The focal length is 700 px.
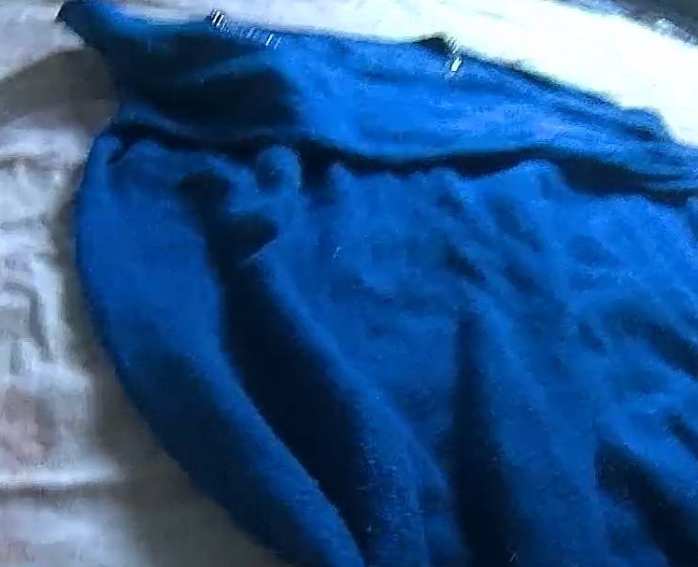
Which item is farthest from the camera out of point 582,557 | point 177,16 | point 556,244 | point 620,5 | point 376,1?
point 620,5

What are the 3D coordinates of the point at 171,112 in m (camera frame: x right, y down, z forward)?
(-0.085, -0.085, 0.324)

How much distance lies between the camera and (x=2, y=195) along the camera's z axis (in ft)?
0.86

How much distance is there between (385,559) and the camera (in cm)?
16.0

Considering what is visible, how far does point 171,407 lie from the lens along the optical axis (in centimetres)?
18.9

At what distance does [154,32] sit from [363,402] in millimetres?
251

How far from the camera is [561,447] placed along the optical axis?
20.1cm

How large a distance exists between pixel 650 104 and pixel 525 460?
0.55m

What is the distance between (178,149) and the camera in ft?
1.01

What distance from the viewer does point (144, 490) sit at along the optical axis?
172 mm

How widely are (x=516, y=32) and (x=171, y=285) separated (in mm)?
603

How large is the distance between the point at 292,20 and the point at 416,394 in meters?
0.42

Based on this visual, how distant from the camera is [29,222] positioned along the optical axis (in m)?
0.25

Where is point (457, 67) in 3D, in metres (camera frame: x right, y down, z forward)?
(0.082, -0.171, 0.523)

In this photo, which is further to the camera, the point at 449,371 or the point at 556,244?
the point at 556,244

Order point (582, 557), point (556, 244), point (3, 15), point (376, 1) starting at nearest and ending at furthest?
point (582, 557), point (556, 244), point (3, 15), point (376, 1)

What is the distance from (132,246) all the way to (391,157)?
142 mm

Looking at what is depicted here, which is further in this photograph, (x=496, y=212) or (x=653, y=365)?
(x=496, y=212)

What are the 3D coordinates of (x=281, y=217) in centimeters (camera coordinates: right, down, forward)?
(-2.6, -2.6, 26.6)

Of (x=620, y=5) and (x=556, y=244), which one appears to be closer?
(x=556, y=244)

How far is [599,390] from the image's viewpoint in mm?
231

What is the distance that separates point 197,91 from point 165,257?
12.0cm

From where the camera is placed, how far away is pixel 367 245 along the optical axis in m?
0.28
